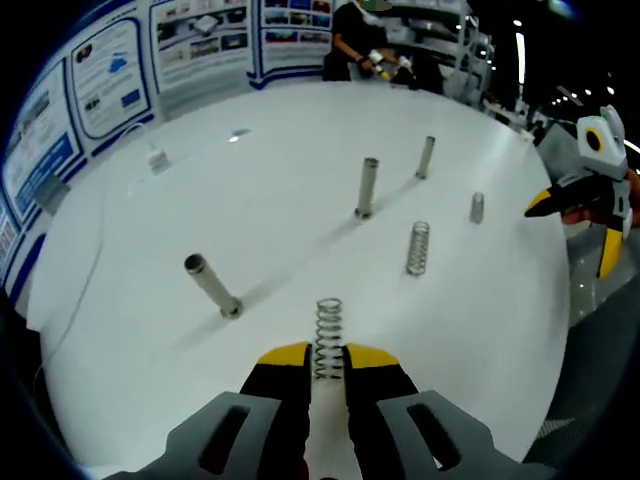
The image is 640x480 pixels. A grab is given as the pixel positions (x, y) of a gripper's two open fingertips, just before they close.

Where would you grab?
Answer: [[463, 201], [489, 216]]

